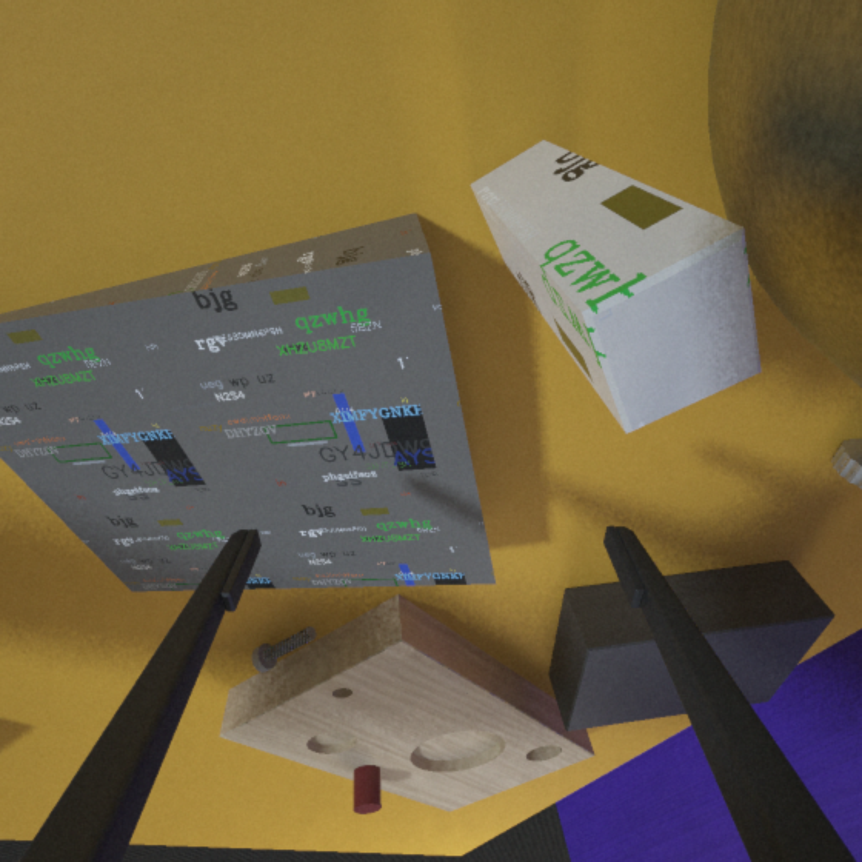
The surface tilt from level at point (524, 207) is 90°.
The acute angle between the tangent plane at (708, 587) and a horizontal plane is 90°.
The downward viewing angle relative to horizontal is 53°.
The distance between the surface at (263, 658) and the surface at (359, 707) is 50 mm.
